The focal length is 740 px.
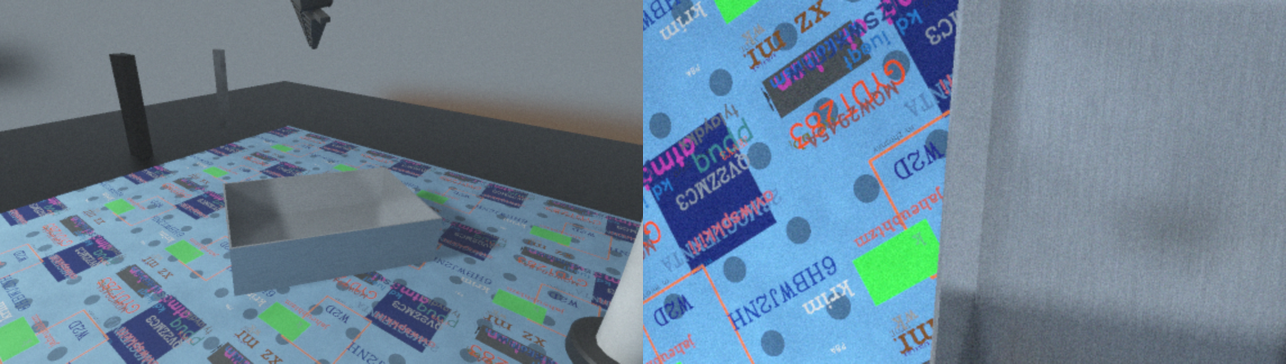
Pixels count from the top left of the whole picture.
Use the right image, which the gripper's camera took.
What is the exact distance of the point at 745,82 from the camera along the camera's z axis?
461 millimetres

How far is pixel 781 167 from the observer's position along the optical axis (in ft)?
1.494

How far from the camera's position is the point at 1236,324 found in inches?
14.92

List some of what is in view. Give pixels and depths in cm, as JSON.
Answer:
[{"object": "bin", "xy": [1154, 200], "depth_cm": 38.9}]

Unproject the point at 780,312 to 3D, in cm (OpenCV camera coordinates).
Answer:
(-11.4, 8.1, 45.9)

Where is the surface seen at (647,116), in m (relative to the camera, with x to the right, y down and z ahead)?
(-0.204, -0.042, 0.482)

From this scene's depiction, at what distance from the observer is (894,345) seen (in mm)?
438

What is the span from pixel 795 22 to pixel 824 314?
17.7 cm

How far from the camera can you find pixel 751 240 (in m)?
0.463

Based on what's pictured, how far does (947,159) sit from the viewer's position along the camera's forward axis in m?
0.352

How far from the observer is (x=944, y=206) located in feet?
1.160

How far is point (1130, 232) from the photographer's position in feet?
1.289
